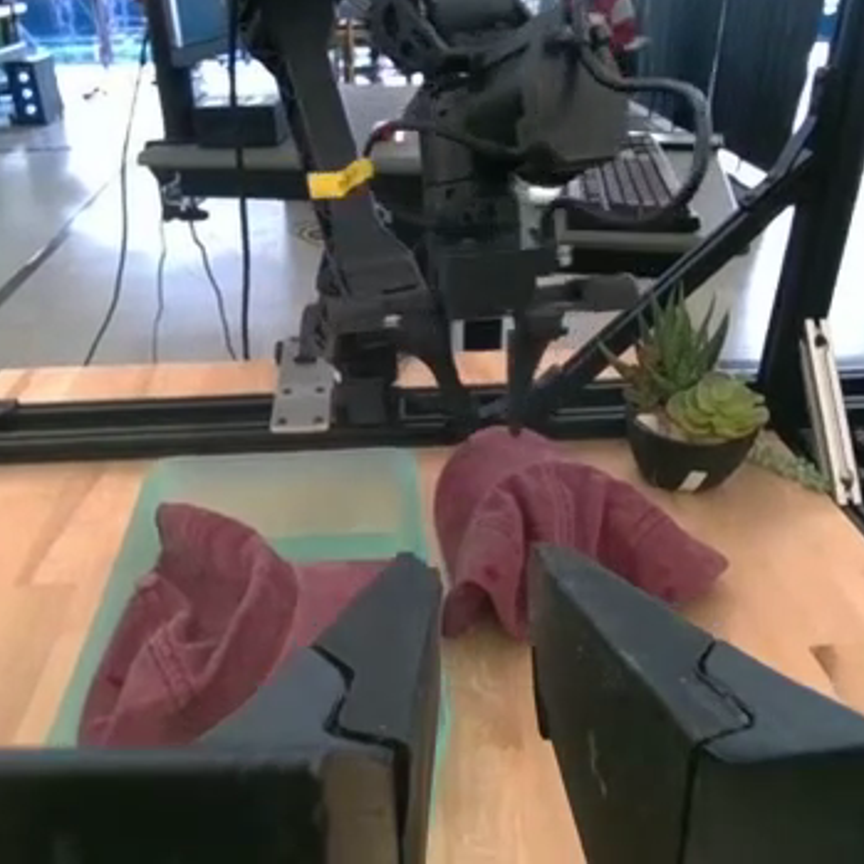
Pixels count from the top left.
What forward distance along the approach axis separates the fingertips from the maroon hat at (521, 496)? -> approximately 38.1 cm
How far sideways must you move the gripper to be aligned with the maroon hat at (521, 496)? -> 6.6 cm to the right
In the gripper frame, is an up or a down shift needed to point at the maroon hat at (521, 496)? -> down
